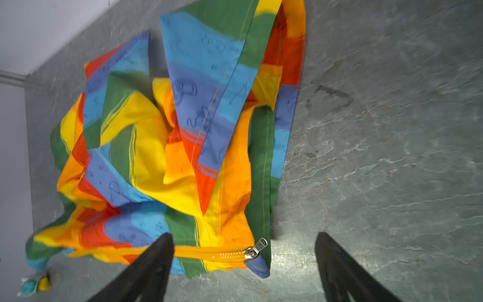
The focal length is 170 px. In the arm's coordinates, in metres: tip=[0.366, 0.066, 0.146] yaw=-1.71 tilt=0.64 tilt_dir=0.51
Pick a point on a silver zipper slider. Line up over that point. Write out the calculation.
Silver zipper slider: pixel (252, 252)
Where the gripper would land: (284, 191)
Gap right in the image ≈ -0.026 m
Gap up in the image ≈ -0.054 m
Image right, in the arm's axes = (cos(yaw), sin(yaw)) = (cos(-1.71), sin(-1.71)) = (-0.139, -0.990)
Image up, in the arm's axes = (-sin(yaw), cos(yaw)) = (0.990, -0.139)
Move = gap right · image right + gap up · image up = -0.026 · (-0.139, -0.990) + (-0.054) · (0.990, -0.139) = (-0.050, 0.033) m
Target = tip + move = (0.366, 0.066) + (-0.050, 0.033) = (0.316, 0.099) m
Distance to move = √((-0.050)² + 0.033²) = 0.060 m
Lined up already (within 0.02 m)? 0.060 ≥ 0.02, so no
